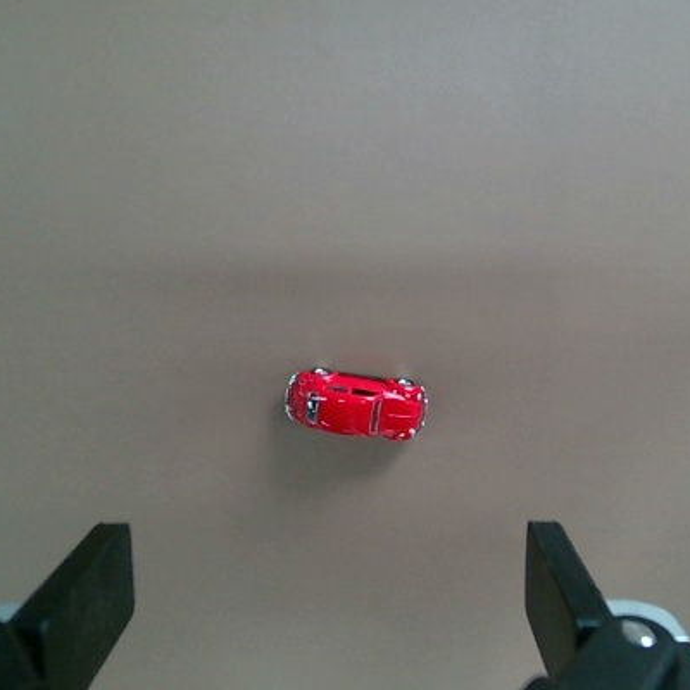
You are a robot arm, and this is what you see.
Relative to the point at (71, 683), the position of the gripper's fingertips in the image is higher.
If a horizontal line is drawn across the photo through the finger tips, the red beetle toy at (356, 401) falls above it.
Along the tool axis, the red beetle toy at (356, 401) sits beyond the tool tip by 34.4 centimetres.
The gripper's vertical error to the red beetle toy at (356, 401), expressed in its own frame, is 5.8 centimetres down.
